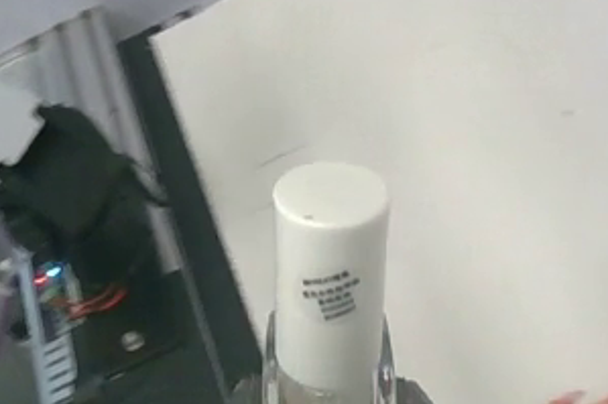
Operator: I'd like to know the width of the white cap at pixel x=330, y=204. (Unit: millimeters) Digits only.
Robot: 15
Operator: How long is the white cap at pixel x=330, y=204? (Unit: millimeters) Digits only.
Robot: 33
Operator: Let me know the depth of the small bottle at pixel x=330, y=380. (Unit: millimeters) Digits only.
Robot: 116
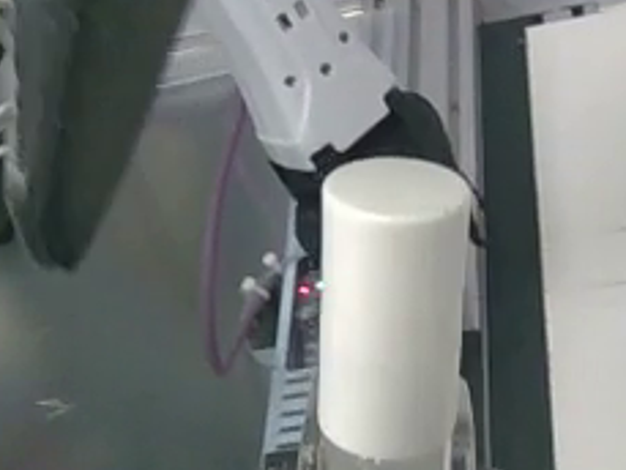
Operator: Let me know the depth of the white cap at pixel x=392, y=209. (Unit: millimeters) Digits only.
Robot: 104
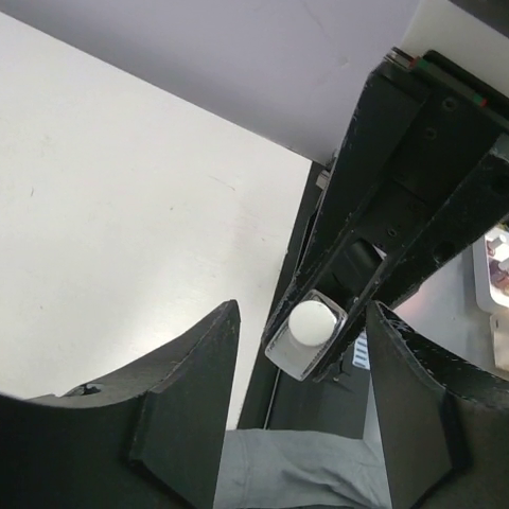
Operator: Let me know the depth of the white cap at pixel x=312, y=322. (Unit: millimeters) Digits only.
Robot: 160
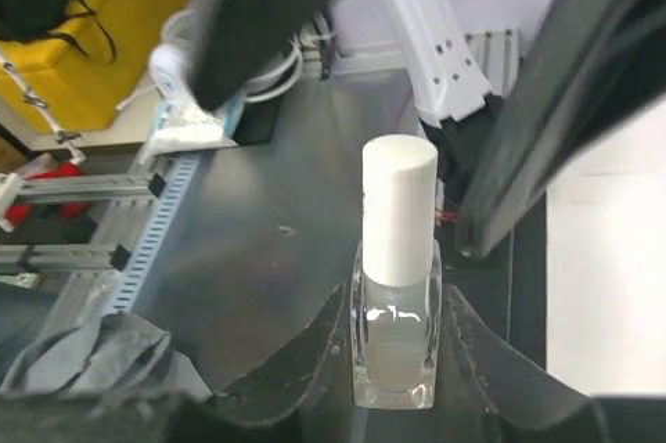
Operator: Let me know the depth of the white cap at pixel x=399, y=165. (Unit: millimeters) Digits only.
Robot: 104
